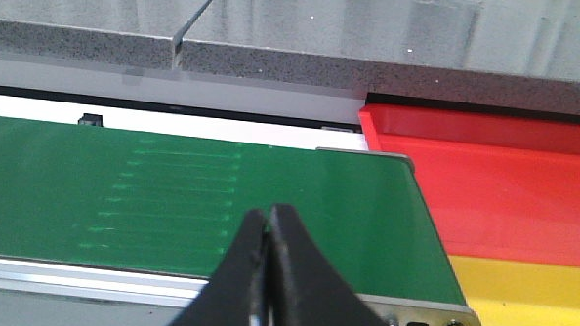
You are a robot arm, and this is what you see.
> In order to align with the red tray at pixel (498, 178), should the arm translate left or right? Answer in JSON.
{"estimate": "right"}
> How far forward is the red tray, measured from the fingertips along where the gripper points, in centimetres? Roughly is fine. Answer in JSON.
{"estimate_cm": 34}
